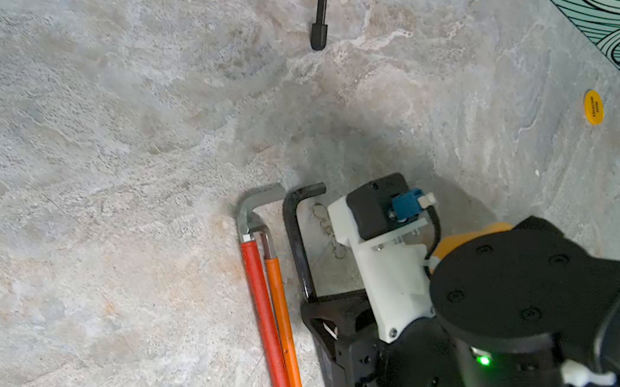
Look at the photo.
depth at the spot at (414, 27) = 48.2 cm.
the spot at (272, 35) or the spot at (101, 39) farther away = The spot at (272, 35).
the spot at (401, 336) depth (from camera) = 27.7 cm.
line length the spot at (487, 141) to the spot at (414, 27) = 16.2 cm.
